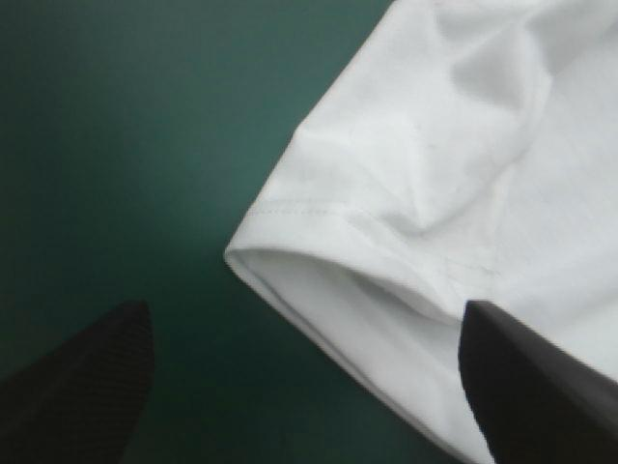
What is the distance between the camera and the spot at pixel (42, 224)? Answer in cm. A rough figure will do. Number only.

16

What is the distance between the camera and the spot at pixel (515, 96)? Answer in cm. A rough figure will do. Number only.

19

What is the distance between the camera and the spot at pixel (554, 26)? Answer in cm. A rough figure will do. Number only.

20

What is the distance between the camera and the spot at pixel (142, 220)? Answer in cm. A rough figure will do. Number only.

16

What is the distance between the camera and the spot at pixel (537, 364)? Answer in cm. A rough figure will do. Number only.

9

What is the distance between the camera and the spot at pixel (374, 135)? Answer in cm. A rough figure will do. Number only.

18

